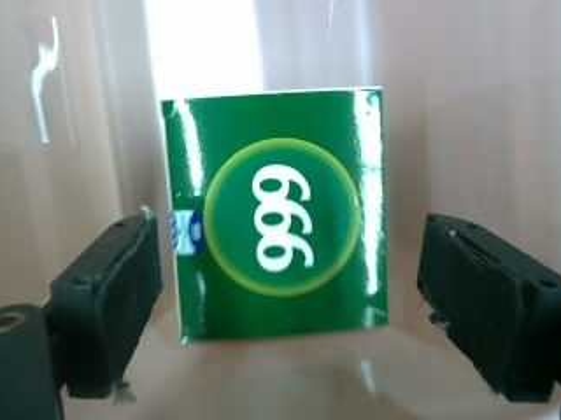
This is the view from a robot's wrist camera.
how far pixel (300,237) from pixel (416,147)
I need it in centimetres.
11.0
Along the viewing direction, how far away is pixel (286,286)? I need it in centimetres.
13.5
From the camera's point of view, which is nearer: pixel (300,237) or pixel (411,202)?
pixel (300,237)
From the viewpoint of this shot, is pixel (416,147) under 40 cm away?
yes
Which is at a greater distance from the camera, pixel (214,287) or pixel (141,151)?
pixel (141,151)
Where along the depth axis is pixel (337,28), counting from the camera? I need it in centimetres.
20.0
